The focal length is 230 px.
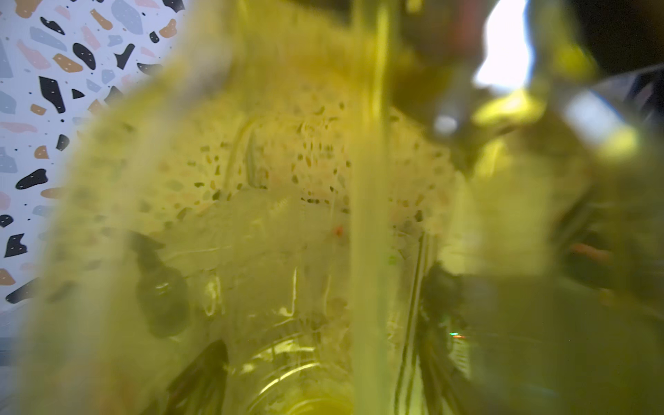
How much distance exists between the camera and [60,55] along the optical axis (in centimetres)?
43.4

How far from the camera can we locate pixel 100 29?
46.8 cm

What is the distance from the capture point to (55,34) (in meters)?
0.422

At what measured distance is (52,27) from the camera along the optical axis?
41.7 centimetres

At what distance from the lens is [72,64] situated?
45.0 cm

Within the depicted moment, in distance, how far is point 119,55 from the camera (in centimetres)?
50.3

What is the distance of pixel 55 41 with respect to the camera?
0.424 metres

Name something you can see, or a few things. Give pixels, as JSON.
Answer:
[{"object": "dip tube", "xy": [369, 223]}, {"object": "yellow bottle", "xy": [279, 215]}]

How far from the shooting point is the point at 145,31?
52.6 centimetres
